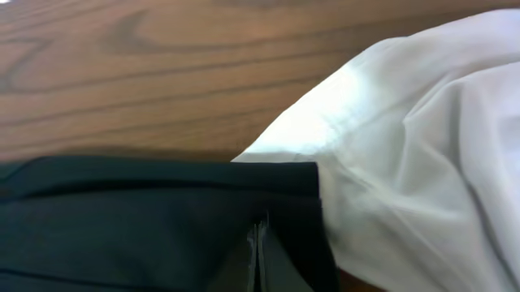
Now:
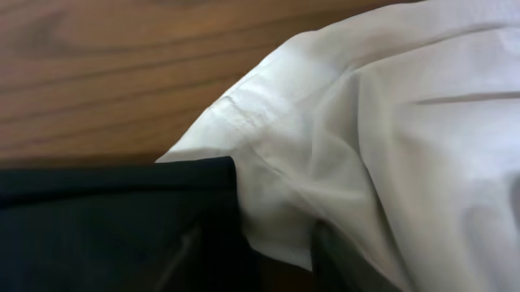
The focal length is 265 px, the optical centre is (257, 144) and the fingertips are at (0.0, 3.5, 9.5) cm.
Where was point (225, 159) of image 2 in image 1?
[311, 164]
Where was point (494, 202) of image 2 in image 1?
out of view
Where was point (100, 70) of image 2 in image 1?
[176, 67]
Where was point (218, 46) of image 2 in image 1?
[296, 49]
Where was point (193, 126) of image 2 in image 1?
[270, 128]
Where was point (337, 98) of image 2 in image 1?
[434, 107]
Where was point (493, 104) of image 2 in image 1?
out of view
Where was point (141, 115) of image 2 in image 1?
[215, 113]
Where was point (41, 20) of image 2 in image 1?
[124, 19]
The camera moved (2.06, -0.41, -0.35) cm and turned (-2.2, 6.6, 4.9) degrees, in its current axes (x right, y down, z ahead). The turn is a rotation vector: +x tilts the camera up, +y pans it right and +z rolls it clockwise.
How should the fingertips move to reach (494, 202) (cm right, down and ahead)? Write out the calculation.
Match in image 1: out of view, so can't triangulate
Estimated depth ≈ 8.6 cm
Right of the camera = (x − centre x) × depth / focal length = (494 − 257) × 8.6 / 265 = 7.7 cm
Down from the camera = (y − centre y) × depth / focal length = (202 − 144) × 8.6 / 265 = 1.9 cm
Offset = (right, down, depth) − fingertips = (7.7, 1.9, 8.6) − (0.0, 3.5, 9.5) = (7.7, -1.6, -0.9) cm
Between the fingers? no
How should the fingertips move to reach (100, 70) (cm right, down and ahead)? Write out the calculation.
Match in image 1: (176, 67)
Lens distortion: small
Corrected for the turn = (176, 67) rotated by (2.2, -6.6, -4.9) degrees = (133, 61)
Shift in x = 133 − 100 = 33 px
Pixels from centre = 133 − 257 = -124 px
Depth = (focal length × move right − pixels from centre × move ahead) / shift = (265 × 2.06 − (-124) × (-0.35)) / 33 = (545.9 − 43.4) / 33 = 502.5 / 33 = 15.2 cm
Right of the camera = (x − centre x) × depth / focal length = (100 − 257) × 15.2 / 265 = -9.0 cm
Down from the camera = (y − centre y) × depth / focal length = (70 − 144) × 15.2 / 265 = -4.2 cm
Offset = (right, down, depth) − fingertips = (-9.0, -4.2, 15.2) − (0.0, 3.5, 9.5) = (-9.0, -7.7, 5.7) cm
Between the fingers? no
